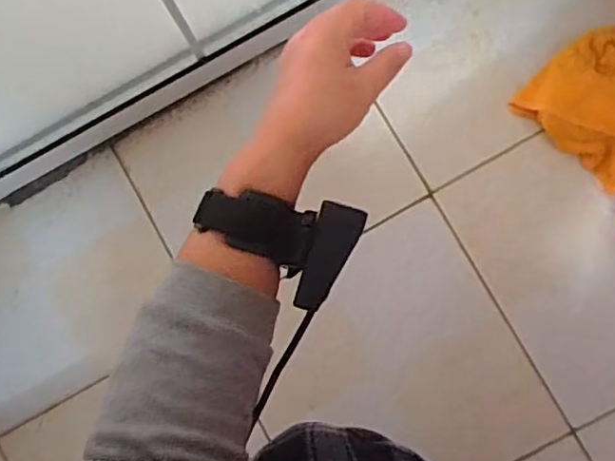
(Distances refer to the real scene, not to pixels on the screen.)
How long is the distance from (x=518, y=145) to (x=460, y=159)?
6.4cm

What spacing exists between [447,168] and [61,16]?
52.7 centimetres

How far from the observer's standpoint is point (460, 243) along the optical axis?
72.1cm

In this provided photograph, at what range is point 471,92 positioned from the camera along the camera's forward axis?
72.2 cm

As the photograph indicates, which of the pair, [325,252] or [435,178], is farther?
[435,178]

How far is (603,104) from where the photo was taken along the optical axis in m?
0.672

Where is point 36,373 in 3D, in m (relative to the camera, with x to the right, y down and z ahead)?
(-0.340, 0.179, 0.770)

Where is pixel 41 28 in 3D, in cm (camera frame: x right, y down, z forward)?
(-33.8, -25.6, 77.7)

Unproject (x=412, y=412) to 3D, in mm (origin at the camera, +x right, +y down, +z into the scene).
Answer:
(114, 200, 706)

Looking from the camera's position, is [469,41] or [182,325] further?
[469,41]

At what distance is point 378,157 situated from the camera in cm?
70.5

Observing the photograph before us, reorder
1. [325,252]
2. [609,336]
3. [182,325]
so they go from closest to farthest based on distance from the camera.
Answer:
[182,325], [325,252], [609,336]

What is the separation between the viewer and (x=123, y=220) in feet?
2.423

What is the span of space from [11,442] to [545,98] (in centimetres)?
74.8

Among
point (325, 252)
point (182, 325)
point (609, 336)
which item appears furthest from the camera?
point (609, 336)

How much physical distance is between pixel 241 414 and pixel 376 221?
368mm

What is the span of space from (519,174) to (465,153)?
63mm

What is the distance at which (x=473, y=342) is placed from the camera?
2.357 ft

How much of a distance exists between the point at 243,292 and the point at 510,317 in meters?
0.441

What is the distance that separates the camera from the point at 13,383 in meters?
0.769

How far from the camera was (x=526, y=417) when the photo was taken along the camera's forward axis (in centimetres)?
71.3

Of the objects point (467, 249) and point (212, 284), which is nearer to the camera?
point (212, 284)

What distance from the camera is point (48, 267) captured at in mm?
745
